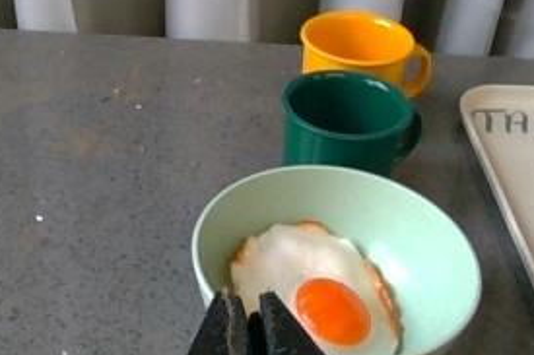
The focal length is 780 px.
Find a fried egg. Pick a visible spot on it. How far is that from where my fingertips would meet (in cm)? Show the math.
Where the fingertips would meet: pixel (239, 318), depth ≈ 10.2 cm
Fried egg: pixel (334, 290), depth ≈ 36.5 cm
Forward = object depth - fingertip depth = 36.5 - 10.2 = 26.3 cm
Right of the fingertips ≈ 6.8 cm
Down from the fingertips ≈ 4.2 cm
Distance = √(forward² + right² + down²) = √(26.3² + 6.8² + 4.2²) = 27.5 cm
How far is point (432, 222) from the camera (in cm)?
37.3
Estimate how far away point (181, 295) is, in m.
0.401
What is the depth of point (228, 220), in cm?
38.3
